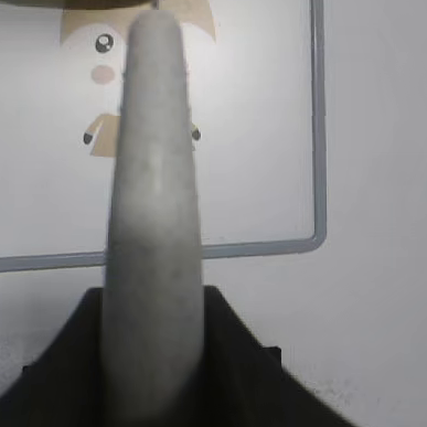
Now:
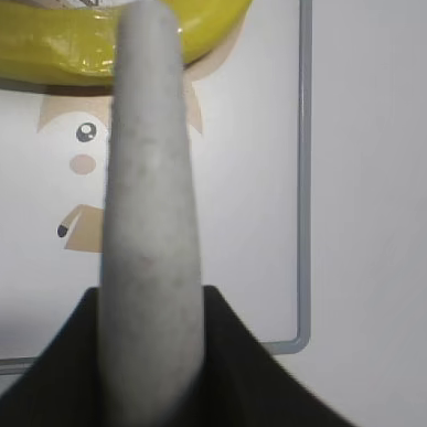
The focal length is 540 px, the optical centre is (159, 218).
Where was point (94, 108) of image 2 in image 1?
[111, 20]
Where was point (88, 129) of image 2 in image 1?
[106, 40]
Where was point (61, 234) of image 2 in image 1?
[86, 141]
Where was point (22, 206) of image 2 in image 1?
[50, 117]
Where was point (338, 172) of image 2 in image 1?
[354, 72]
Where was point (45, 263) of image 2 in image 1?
[73, 168]
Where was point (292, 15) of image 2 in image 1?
out of view
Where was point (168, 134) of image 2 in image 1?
moved
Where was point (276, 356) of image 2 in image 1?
[294, 253]
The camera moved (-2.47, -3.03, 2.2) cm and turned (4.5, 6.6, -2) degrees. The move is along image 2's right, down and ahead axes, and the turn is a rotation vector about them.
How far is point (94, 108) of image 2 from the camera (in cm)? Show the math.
In image 1: (111, 20)
Lens distortion: small
Corrected for the turn = (111, 20) rotated by (-4.5, -6.6, 2) degrees = (56, 62)
Parallax in y = 62 - 108 = -46 px
Pixels from centre = 62 - 218 = -156 px
Depth = (focal length * move down - pixels from centre * move ahead) / parallax = (540 * (-3.03) - (-156) * 2.2) / (-46) = (-1636.2 - (-343.2)) / (-46) = -1293 / (-46) = 28.1 cm
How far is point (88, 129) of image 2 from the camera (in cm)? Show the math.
In image 1: (106, 40)
Lens distortion: small
Corrected for the turn = (106, 40) rotated by (-4.5, -6.6, 2) degrees = (50, 81)
Parallax in y = 81 - 129 = -48 px
Pixels from centre = 81 - 218 = -137 px
Depth = (focal length * move down - pixels from centre * move ahead) / parallax = (540 * (-3.03) - (-137) * 2.2) / (-48) = (-1636.2 - (-301.4)) / (-48) = -1334.8 / (-48) = 27.8 cm
